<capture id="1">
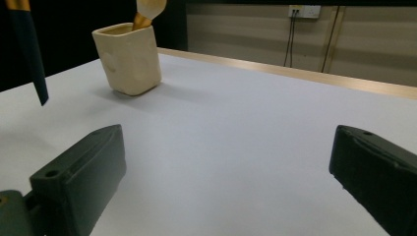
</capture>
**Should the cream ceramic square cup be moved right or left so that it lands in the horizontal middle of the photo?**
Right

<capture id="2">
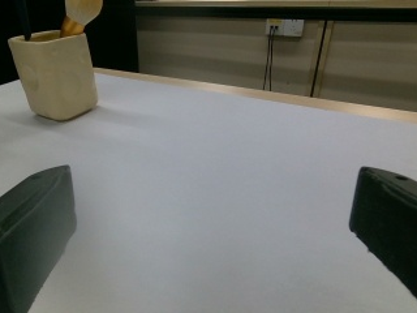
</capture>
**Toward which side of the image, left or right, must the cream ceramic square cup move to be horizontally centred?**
Right

